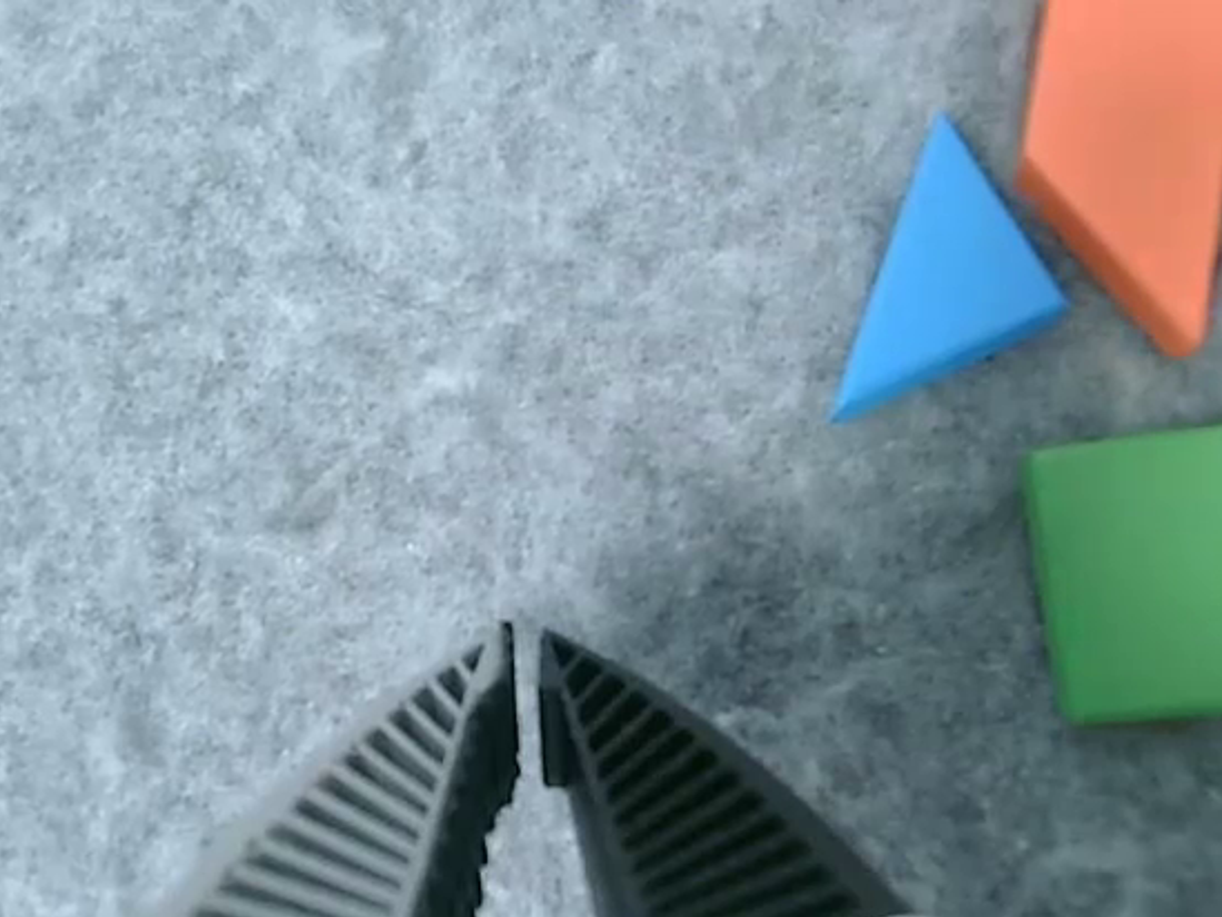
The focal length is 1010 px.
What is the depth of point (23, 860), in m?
0.160
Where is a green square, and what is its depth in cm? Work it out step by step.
Location: (1189, 568)
Edges: (1175, 431), (1204, 714)
Apparent size = √((1204 - 1175)² + (714 - 431)²) = 284 px
Physical size ≈ 3.1 cm
Depth = focal length · physical size / apparent size = 1010 · 3.1 / 284 = 11.0 cm
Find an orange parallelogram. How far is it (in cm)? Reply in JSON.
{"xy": [1131, 134], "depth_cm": 12.0}
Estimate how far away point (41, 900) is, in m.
0.159
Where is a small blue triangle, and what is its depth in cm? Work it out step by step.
Location: (947, 279)
Edges: (879, 264), (1047, 324)
Apparent size = √((1047 - 879)² + (324 - 264)²) = 178 px
Physical size ≈ 2.2 cm
Depth = focal length · physical size / apparent size = 1010 · 2.2 / 178 = 12.5 cm
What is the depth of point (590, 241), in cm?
14.9
